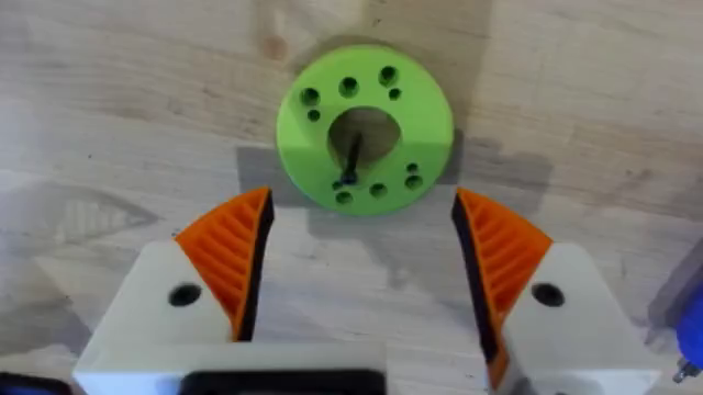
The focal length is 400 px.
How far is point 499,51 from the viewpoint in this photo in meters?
0.197

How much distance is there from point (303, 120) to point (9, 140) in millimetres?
172

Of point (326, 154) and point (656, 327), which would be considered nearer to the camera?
point (326, 154)

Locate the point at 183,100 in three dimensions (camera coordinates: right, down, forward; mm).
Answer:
(-91, -48, 212)

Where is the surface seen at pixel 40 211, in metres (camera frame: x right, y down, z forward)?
(-0.195, 0.012, 0.247)

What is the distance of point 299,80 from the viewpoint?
0.189 m

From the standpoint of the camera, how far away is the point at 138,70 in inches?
8.08

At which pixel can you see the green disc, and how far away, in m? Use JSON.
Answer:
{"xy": [363, 126], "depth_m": 0.216}

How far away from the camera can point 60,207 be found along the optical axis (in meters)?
0.245

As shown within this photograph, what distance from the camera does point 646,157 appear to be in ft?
0.730

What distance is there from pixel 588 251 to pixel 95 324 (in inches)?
13.57

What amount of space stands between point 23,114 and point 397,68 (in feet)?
0.665

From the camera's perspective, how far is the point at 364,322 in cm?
28.7

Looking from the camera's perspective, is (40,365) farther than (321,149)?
Yes

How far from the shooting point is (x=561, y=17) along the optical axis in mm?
189

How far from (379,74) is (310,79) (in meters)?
0.032

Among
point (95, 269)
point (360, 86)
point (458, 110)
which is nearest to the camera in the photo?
point (360, 86)

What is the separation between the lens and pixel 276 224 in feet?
0.815
